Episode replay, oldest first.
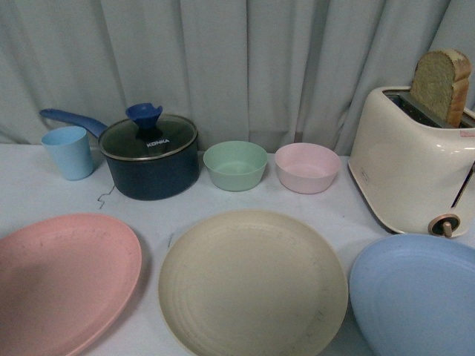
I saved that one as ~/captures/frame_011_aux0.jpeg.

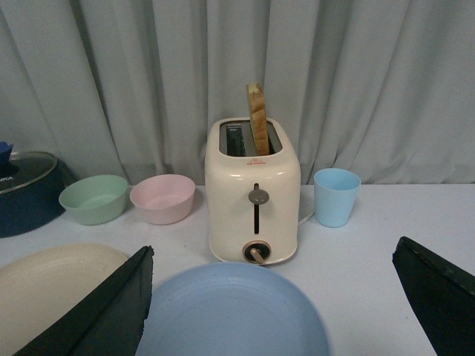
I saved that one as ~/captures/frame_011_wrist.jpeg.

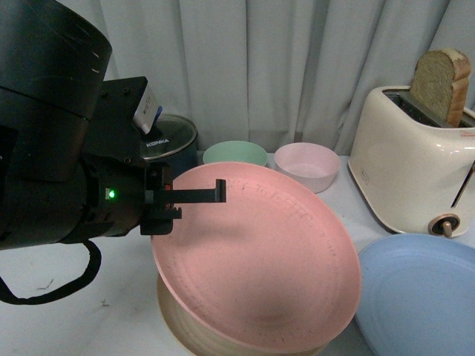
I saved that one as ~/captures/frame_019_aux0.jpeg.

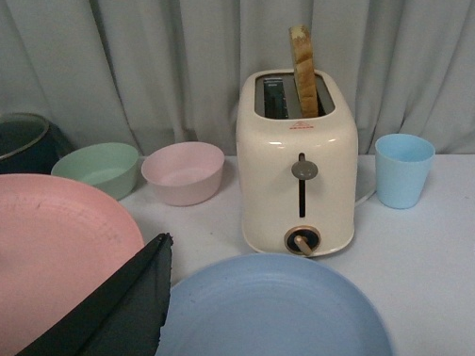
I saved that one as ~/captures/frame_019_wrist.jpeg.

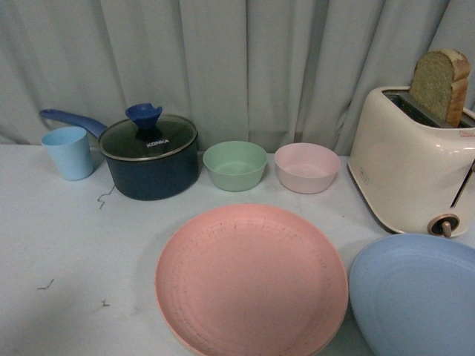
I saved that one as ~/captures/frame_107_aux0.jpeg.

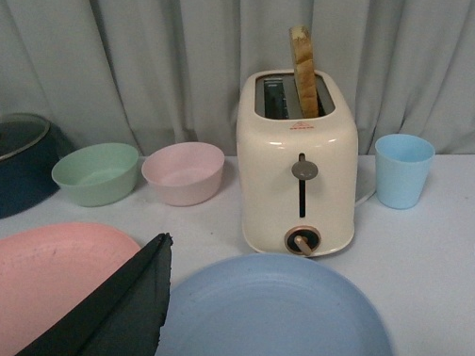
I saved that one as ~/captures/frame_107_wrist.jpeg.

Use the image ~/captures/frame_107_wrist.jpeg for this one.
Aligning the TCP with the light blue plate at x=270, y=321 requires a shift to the left.
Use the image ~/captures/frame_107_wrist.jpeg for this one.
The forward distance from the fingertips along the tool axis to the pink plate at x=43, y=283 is 20.1 cm.
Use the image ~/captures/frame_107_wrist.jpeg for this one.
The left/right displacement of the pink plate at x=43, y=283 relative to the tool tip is 26.4 cm left.
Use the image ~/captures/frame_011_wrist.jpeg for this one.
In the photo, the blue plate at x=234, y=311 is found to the left of the gripper.
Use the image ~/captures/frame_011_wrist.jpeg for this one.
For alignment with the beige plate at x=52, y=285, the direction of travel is left.
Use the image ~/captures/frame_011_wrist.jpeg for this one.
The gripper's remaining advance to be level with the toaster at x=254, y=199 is 21.2 cm.
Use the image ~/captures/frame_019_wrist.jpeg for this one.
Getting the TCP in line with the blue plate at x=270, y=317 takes 1.7 cm left and 25.1 cm down.
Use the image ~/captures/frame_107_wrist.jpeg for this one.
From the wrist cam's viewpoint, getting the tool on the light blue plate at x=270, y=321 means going down.
